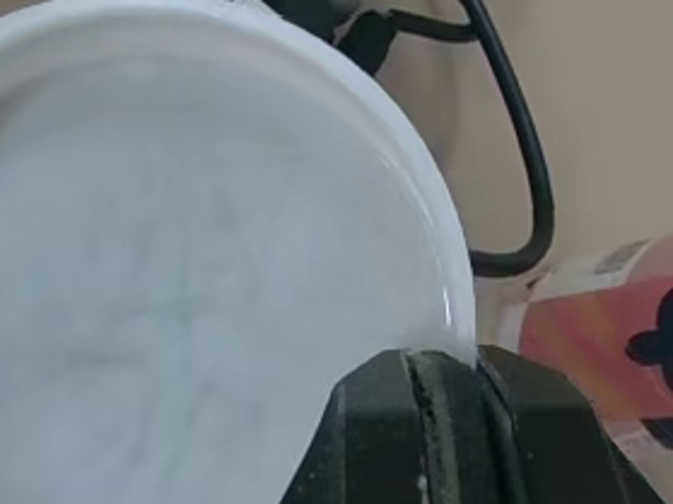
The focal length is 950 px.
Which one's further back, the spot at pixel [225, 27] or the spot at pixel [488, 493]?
The spot at pixel [225, 27], it's more distant.
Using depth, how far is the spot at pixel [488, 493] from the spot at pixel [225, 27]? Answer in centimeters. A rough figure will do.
It's about 6 centimetres.
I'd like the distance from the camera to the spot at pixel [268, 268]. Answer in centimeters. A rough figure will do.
Close to 11 centimetres.
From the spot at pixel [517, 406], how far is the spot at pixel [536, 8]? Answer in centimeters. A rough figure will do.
About 28 centimetres, straight-line.
